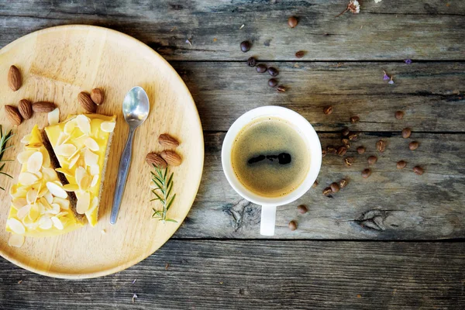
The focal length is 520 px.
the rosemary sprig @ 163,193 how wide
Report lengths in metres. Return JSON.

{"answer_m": 0.022}

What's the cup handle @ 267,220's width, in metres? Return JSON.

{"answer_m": 0.013}

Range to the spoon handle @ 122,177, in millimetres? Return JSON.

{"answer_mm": 493}

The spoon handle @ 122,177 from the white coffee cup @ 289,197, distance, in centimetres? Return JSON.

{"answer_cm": 15.9}

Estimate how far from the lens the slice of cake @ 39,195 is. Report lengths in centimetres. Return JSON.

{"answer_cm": 48.2}

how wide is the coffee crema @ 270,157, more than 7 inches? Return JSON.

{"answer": false}

